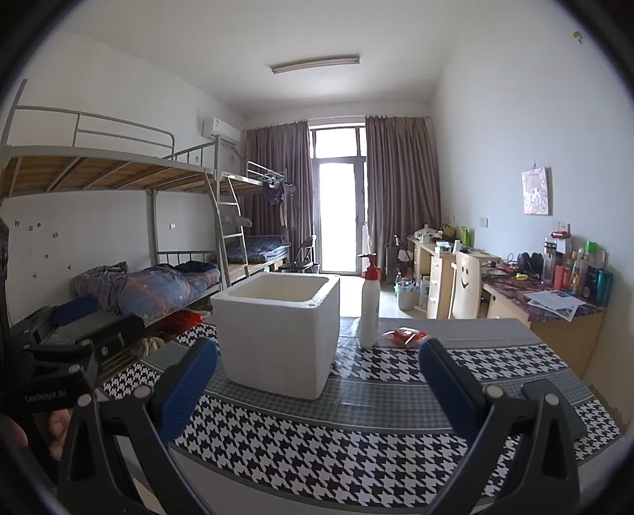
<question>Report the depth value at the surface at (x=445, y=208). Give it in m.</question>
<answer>3.125 meters</answer>
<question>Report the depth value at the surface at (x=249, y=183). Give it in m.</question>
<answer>2.678 meters</answer>
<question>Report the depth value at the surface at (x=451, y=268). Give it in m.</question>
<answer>1.707 meters</answer>
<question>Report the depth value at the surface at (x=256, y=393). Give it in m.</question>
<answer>0.349 meters</answer>
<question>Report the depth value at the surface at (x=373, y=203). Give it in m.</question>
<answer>3.683 meters</answer>
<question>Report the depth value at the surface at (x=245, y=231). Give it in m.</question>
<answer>4.224 meters</answer>
